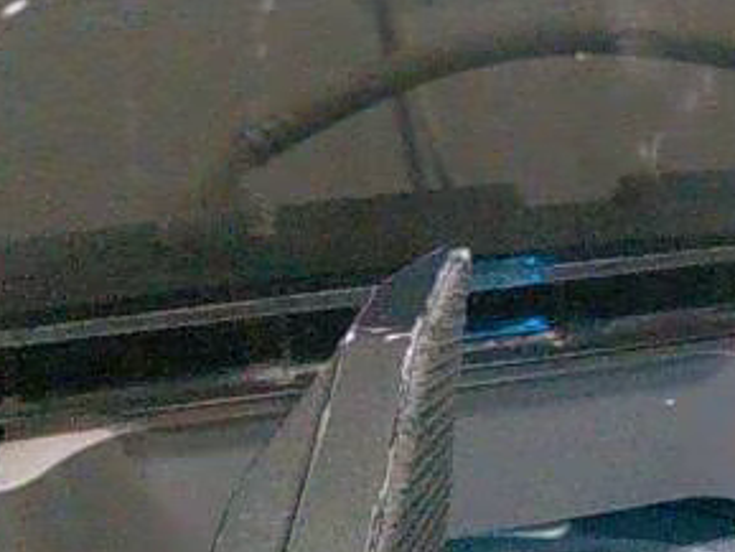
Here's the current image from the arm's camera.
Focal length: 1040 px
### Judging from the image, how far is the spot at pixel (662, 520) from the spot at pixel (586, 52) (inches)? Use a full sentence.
The vector from the spot at pixel (662, 520) to the spot at pixel (586, 52) has a length of 7.6 inches.

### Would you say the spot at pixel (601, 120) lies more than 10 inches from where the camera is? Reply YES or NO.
YES

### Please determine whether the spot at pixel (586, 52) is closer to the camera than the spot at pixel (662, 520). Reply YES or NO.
YES

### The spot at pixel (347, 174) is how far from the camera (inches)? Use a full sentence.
From the viewpoint of this photo, the spot at pixel (347, 174) is 14.6 inches away.

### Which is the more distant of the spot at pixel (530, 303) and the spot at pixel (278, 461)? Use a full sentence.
Between the spot at pixel (530, 303) and the spot at pixel (278, 461), the greater distance from the camera belongs to the spot at pixel (530, 303).

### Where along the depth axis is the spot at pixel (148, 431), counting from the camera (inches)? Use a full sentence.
From the lens, the spot at pixel (148, 431) is about 14.3 inches away.

